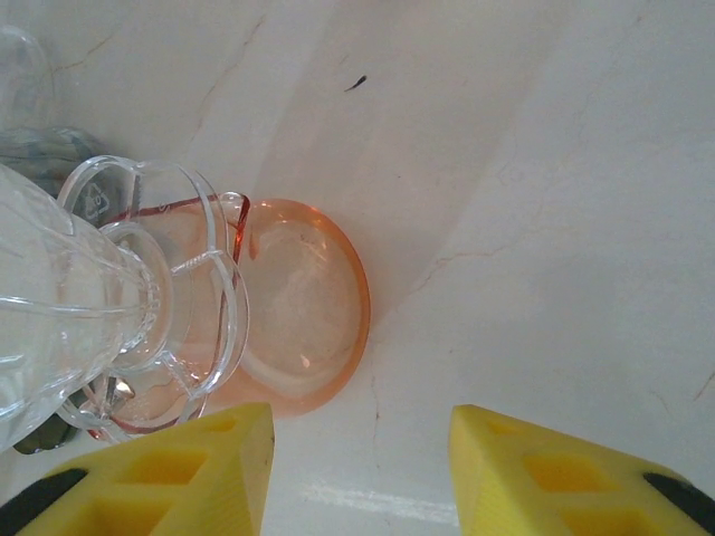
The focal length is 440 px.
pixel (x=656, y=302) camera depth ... 16 cm
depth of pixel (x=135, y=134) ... 28 cm
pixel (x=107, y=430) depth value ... 15 cm
